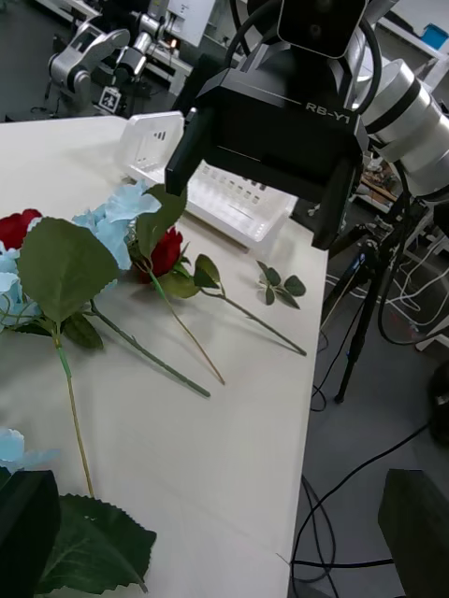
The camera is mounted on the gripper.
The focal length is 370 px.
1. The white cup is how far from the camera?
White cup not visible.
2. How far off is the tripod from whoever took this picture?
Approx. 1.45 m.
